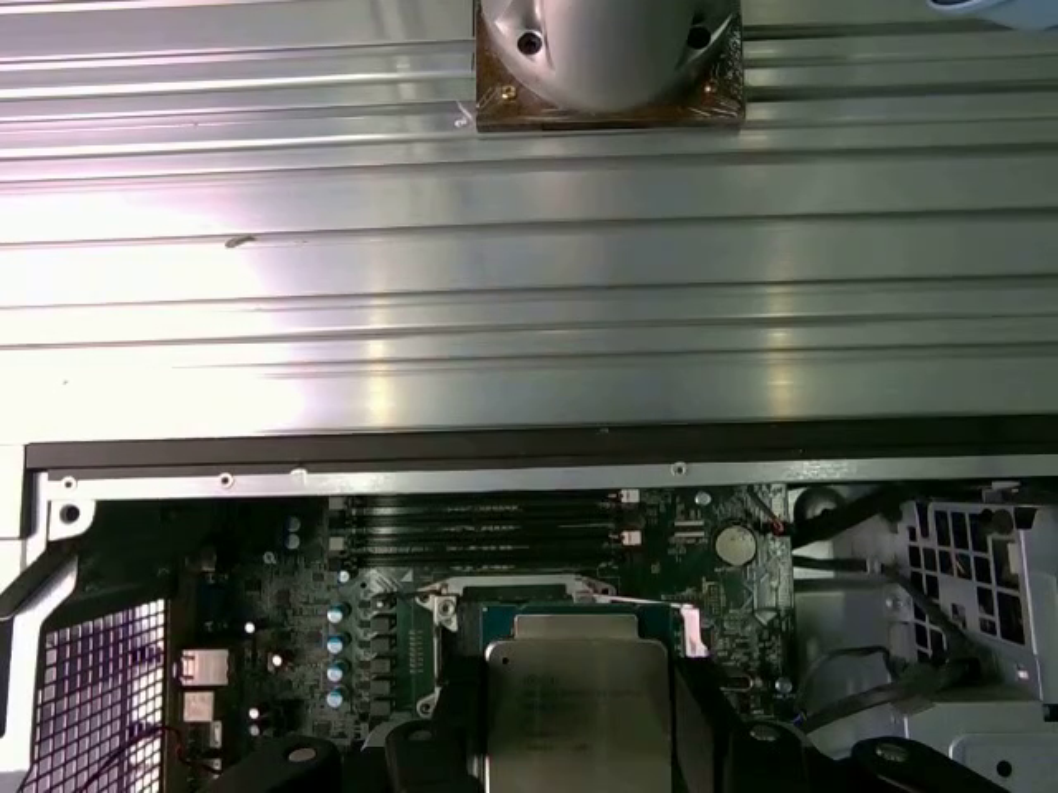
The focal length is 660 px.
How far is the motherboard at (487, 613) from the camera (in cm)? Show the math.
Physical size ~ 29.8 cm
Edge pixels: (211, 637), (793, 587)
Size in the image = sqrt((793 - 211)**2 + (637 - 587)**2) = 584 px
Distance from the camera = focal length * physical size / size in the image = 660 * 29.8 / 584 = 33.7 cm
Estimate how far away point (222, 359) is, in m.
0.389
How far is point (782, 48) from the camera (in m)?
0.392
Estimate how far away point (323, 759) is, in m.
0.101
